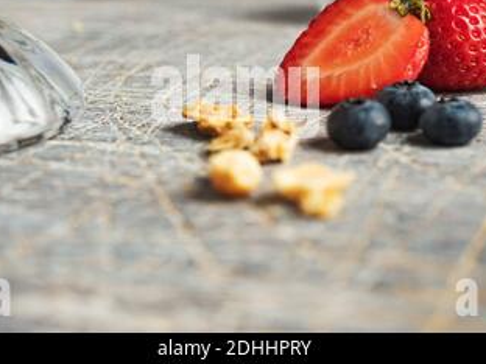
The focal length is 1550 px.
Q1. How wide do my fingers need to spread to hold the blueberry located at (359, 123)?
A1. About 1.3 cm.

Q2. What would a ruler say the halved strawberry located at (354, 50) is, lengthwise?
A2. About 3.8 cm.

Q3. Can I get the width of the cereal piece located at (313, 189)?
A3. About 1.4 cm.

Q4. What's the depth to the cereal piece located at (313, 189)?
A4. About 29.8 cm.

